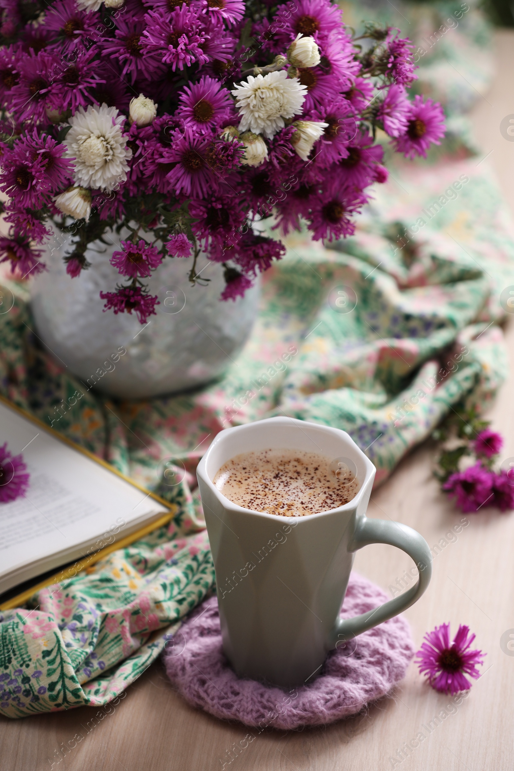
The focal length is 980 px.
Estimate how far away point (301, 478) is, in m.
0.521
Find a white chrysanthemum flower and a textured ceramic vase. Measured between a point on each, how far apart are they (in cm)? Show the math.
White chrysanthemum flower: pixel (98, 147), depth ≈ 50.6 cm
Textured ceramic vase: pixel (152, 346), depth ≈ 65.7 cm
Gap in the image plane ≈ 9.7 cm
Depth gap = 65.7 − 50.6 = 15.1 cm
Straight-line distance = √(gap in the image plane² + depth gap²) = √(9.7² + 15.1²) = 17.9 cm
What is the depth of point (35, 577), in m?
0.580
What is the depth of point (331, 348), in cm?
75.9
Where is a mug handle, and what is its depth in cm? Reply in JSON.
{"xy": [407, 597], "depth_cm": 51.0}
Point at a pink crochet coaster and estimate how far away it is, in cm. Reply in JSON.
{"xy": [301, 702], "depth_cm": 51.9}
